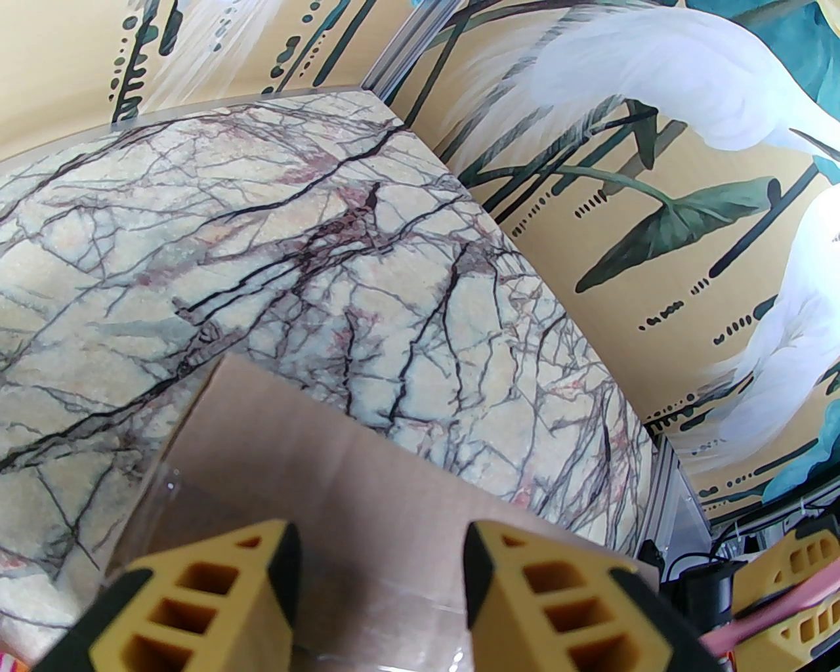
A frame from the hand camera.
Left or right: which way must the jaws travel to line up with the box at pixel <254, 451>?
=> Left.
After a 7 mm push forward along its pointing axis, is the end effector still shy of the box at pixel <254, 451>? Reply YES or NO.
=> YES.
